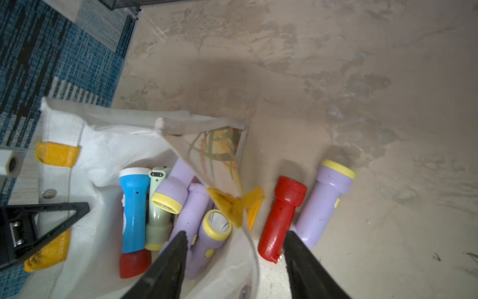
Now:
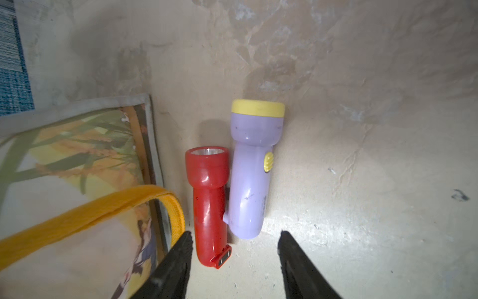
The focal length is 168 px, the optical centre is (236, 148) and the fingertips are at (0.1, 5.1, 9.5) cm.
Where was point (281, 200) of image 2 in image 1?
[330, 230]
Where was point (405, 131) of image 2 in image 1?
[414, 213]
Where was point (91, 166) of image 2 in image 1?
[231, 163]
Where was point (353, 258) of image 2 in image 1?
[370, 281]
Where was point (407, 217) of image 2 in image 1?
[407, 262]
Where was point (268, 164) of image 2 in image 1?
[337, 203]
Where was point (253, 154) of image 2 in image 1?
[331, 194]
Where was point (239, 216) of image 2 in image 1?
[310, 229]
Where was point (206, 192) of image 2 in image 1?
[288, 207]
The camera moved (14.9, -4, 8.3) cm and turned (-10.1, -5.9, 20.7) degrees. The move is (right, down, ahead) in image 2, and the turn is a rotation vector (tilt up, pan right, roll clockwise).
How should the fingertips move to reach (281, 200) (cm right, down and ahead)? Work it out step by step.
In image 1: (330, 230)
Lens distortion: small
Corrected for the turn = (330, 230) rotated by (10.1, 5.9, -20.7) degrees = (367, 160)
Shift in x = 367 − 281 = 86 px
Pixels from centre = 367 − 236 = 131 px
Depth = (focal length × move right − pixels from centre × move ahead) / shift = (168 × 14.9 − 131 × 8.3) / 86 = (2503.2 − 1087.3) / 86 = 1415.9 / 86 = 16.5 cm
Right of the camera ≈ 4.5 cm
Down from the camera ≈ 4.7 cm
From the fingertips = (right, down, depth) − fingertips = (4.5, 4.7, 16.5) − (0.1, 5.1, 9.5) = (4.4, -0.4, 7.0) cm
Would the fingertips close on that exact spot? no
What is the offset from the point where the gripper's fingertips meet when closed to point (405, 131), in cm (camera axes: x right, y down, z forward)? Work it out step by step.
In image 1: (414, 213)
Lens distortion: small
Corrected for the turn = (414, 213) rotated by (10.1, 5.9, -20.7) degrees = (459, 111)
Shift in x = 459 − 405 = 54 px
Pixels from centre = 459 − 236 = 223 px
Depth = (focal length × move right − pixels from centre × move ahead) / shift = (168 × 14.9 − 223 × 8.3) / 54 = (2503.2 − 1850.9) / 54 = 652.3 / 54 = 12.1 cm
Right of the camera = (x − centre x) × depth / focal length = (405 − 236) × 12.1 / 168 = 12.2 cm
Down from the camera = (y − centre y) × depth / focal length = (131 − 148) × 12.1 / 168 = -1.2 cm
From the fingertips = (right, down, depth) − fingertips = (12.2, -1.2, 12.1) − (0.1, 5.1, 9.5) = (12.1, -6.3, 2.6) cm
Would the fingertips close on that exact spot? no
